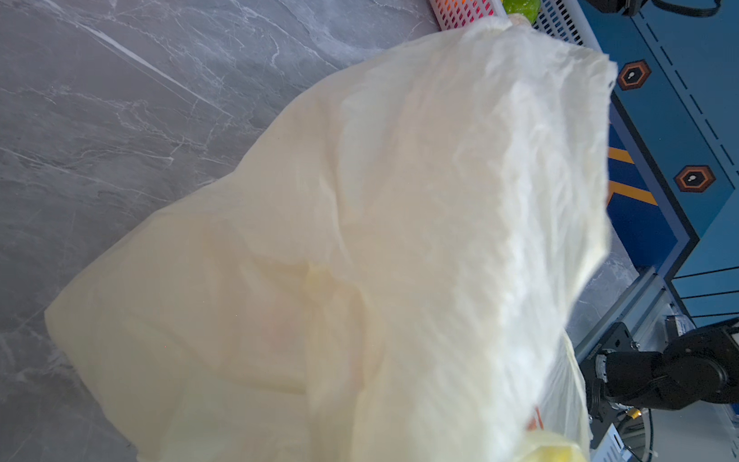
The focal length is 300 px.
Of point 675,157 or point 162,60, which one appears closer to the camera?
point 162,60

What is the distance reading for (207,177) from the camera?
260 mm

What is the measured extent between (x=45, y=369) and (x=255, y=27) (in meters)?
0.342

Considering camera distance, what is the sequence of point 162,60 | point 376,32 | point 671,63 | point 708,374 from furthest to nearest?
point 671,63 > point 376,32 > point 708,374 > point 162,60

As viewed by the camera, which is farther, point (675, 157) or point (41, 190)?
point (675, 157)

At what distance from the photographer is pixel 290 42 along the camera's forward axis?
13.99 inches

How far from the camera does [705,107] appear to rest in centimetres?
52.9

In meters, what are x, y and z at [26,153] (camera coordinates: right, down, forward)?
(-0.245, -0.052, 0.203)

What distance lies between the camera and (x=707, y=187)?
1.792 feet

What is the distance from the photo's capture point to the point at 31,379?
170mm

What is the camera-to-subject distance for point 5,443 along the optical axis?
6.19 inches

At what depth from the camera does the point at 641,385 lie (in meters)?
0.375

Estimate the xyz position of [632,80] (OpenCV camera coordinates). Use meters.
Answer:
(0.473, -0.252, 0.585)

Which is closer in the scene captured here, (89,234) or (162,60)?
(89,234)

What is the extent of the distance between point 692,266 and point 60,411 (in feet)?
2.865

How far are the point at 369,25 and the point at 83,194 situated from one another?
394 millimetres

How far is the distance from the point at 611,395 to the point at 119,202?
1.911 ft

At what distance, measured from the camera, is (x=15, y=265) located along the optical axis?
0.182 metres

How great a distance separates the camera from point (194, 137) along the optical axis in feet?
0.871

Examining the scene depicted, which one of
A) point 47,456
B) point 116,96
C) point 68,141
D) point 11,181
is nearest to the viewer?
point 47,456

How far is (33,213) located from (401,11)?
50.6cm

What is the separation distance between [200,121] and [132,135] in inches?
2.17

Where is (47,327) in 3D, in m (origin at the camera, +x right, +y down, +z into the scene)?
(-0.207, 0.058, 0.180)
